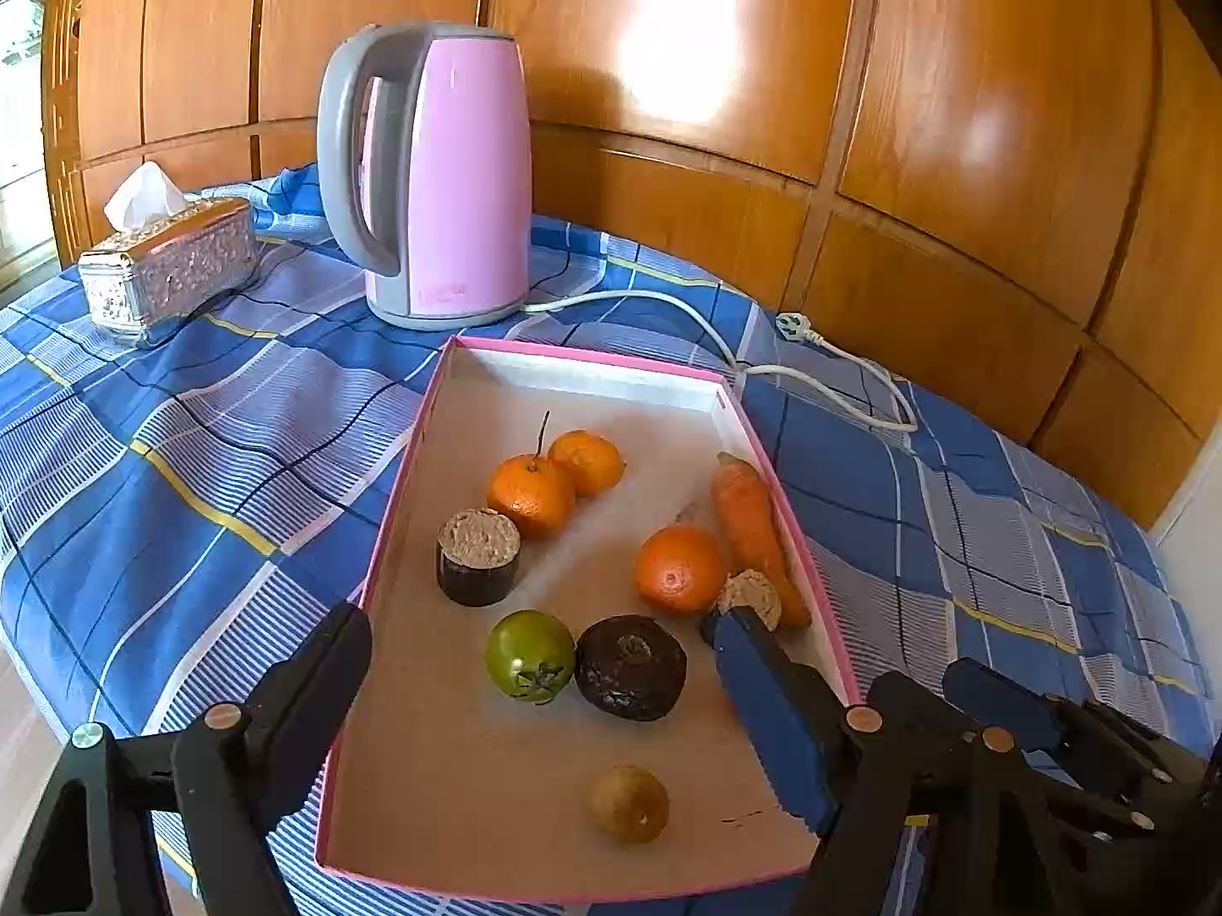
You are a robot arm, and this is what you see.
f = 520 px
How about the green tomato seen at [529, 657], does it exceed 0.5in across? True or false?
true
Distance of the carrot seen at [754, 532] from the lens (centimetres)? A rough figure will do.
I'd say 23cm.
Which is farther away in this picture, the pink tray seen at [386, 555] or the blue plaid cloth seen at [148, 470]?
That's the blue plaid cloth.
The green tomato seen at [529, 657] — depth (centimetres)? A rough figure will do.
16cm.
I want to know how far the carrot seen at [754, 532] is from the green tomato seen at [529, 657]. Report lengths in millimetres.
Roughly 130mm in a straight line.
